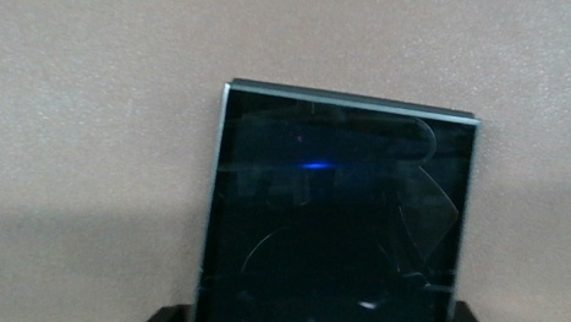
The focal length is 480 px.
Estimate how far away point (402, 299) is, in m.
0.129
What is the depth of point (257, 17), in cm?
14.5
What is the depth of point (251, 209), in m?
0.130
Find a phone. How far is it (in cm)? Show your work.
Position in the image: (324, 295)
Edge pixels: (208, 225), (457, 260)
Apparent size = √((457 − 208)² + (260 − 225)²) = 251 px
Physical size ≈ 6.9 cm
Distance = focal length × physical size ÷ apparent size = 480 × 6.9 ÷ 251 = 13.2 cm
